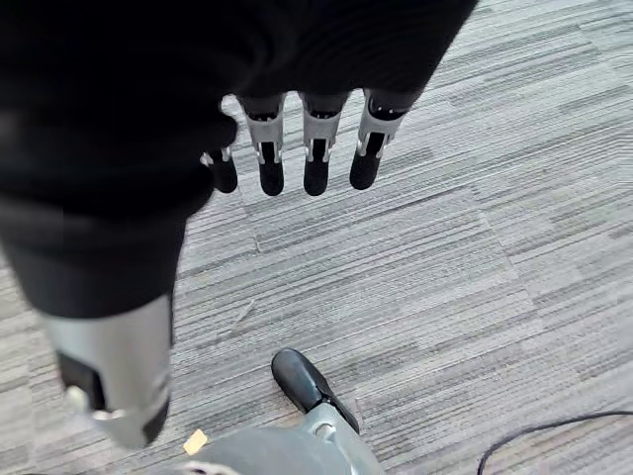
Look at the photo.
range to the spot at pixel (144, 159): 76 mm
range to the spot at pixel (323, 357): 550 mm
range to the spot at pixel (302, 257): 599 mm
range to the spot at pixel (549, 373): 536 mm
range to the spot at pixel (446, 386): 534 mm
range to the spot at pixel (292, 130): 677 mm
